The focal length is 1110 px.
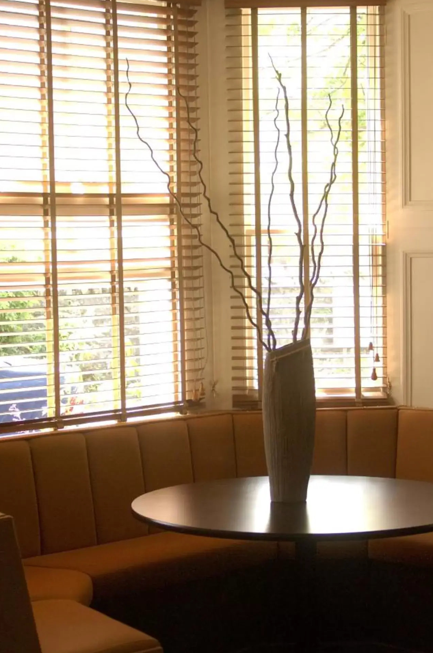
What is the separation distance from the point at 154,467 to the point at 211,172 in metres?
1.37

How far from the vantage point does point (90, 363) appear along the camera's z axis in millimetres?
4521

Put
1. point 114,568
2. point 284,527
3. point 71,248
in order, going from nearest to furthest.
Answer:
point 284,527, point 114,568, point 71,248

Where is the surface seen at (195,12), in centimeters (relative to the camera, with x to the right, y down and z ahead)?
(-9, -134, 482)

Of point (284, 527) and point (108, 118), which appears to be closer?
point (284, 527)

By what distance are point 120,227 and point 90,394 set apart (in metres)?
0.69

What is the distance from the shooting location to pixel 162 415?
4746 mm

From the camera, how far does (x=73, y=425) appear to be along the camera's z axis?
443 centimetres

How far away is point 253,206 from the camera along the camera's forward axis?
193 inches

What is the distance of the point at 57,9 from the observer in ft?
14.4

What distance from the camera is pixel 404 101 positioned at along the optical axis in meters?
4.86

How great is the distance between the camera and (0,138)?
426cm

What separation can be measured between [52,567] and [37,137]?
1668 millimetres

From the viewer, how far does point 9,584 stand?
8.86 ft

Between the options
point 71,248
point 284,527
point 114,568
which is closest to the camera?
point 284,527

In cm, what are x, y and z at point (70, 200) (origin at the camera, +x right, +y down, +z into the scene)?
(-58, -50, 446)

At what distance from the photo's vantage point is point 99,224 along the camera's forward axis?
4.55 metres

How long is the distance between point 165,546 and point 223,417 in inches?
29.3

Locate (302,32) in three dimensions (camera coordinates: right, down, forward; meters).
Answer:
(0.37, -1.26, 4.81)

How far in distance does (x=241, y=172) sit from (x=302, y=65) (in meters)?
0.52

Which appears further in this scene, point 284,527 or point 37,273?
point 37,273

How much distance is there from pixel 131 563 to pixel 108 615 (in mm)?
193

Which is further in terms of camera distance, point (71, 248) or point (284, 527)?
point (71, 248)
